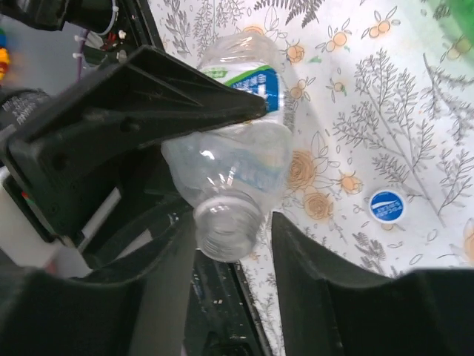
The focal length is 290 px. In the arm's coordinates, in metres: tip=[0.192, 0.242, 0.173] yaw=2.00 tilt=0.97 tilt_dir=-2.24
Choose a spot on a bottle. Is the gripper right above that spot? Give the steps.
Bottle: at (229, 170)
Spot straight below the gripper: (234, 218)
Gap right in the image ≈ 0.004 m
Gap up in the image ≈ 0.025 m
Image right, in the arm's axes = (cos(yaw), sin(yaw)) = (cos(2.00), sin(2.00)) = (-0.416, 0.909)
Image up, in the arm's axes = (-sin(yaw), cos(yaw)) = (-0.909, -0.416)
Move = gap right · image right + gap up · image up = 0.004 · (-0.416, 0.909) + 0.025 · (-0.909, -0.416) = (-0.024, -0.007) m
Target = tip + move = (0.192, 0.242) + (-0.024, -0.007) = (0.168, 0.235) m
Distance to move = √((-0.024)² + (-0.007)²) = 0.025 m
Lined up (within 0.02 m)? 0.025 ≥ 0.02, so no
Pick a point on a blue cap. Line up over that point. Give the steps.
Blue cap: at (387, 204)
Spot straight below the gripper: (234, 218)
Gap right in the image ≈ 0.053 m
Gap up in the image ≈ -0.004 m
Image right, in the arm's axes = (cos(yaw), sin(yaw)) = (cos(2.00), sin(2.00)) = (-0.416, 0.909)
Image up, in the arm's axes = (-sin(yaw), cos(yaw)) = (-0.909, -0.416)
Move = gap right · image right + gap up · image up = 0.053 · (-0.416, 0.909) + (-0.004) · (-0.909, -0.416) = (-0.018, 0.050) m
Target = tip + move = (0.192, 0.242) + (-0.018, 0.050) = (0.174, 0.292) m
Distance to move = √((-0.018)² + 0.050²) = 0.053 m
Already lined up (within 0.02 m)? 0.053 ≥ 0.02, so no
